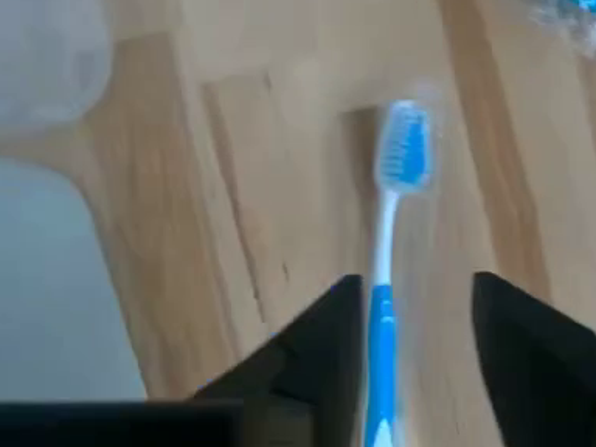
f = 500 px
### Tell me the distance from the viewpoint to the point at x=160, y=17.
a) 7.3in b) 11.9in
a)

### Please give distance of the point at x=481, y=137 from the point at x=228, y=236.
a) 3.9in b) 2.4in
a)

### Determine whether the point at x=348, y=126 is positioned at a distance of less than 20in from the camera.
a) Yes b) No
a)

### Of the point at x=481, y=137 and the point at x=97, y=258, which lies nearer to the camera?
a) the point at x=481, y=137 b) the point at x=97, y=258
a)

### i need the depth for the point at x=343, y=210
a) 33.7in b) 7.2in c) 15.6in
b)

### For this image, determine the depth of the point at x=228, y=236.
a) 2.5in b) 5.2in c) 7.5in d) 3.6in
c)

